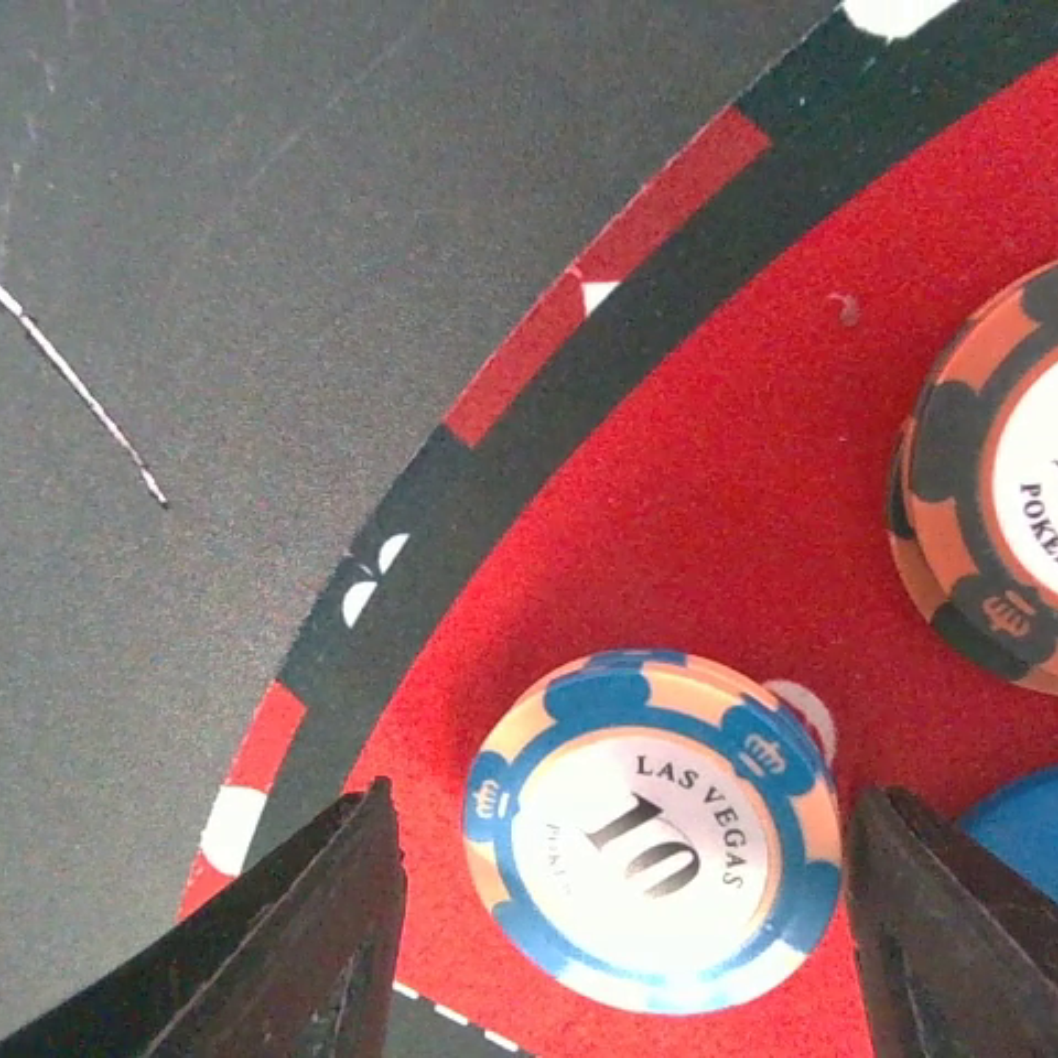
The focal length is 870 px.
Input: Is the poker chip at (655, 827)'s width under 9.7 centimetres? Return a boolean.
Output: true
